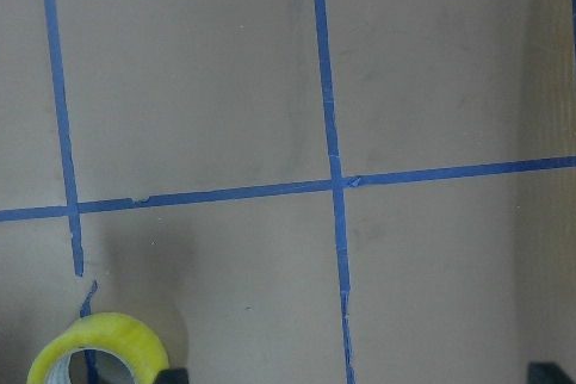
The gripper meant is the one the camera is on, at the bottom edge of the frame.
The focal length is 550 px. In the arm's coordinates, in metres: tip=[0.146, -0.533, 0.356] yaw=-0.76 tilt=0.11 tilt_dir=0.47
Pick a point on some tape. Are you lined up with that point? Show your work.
Tape: pixel (118, 335)
Going straight down, the gripper lands at: (317, 239)
Error right in the picture ~ -0.174 m
Error up in the picture ~ -0.074 m
Picture right, in the arm's axes = (cos(yaw), sin(yaw)) = (cos(-0.76), sin(-0.76)) = (0.725, -0.689)
Picture up, in the arm's axes = (-sin(yaw), cos(yaw)) = (0.689, 0.725)
Move = error right * picture right + error up * picture up = -0.174 * (0.725, -0.689) + (-0.074) * (0.689, 0.725) = (-0.177, 0.066) m
Target = tip + move = (0.146, -0.533) + (-0.177, 0.066) = (-0.031, -0.467) m
Distance to move = sqrt((-0.177)**2 + 0.066**2) = 0.189 m
Lined up (within 0.02 m)? 0.189 >= 0.02, so no
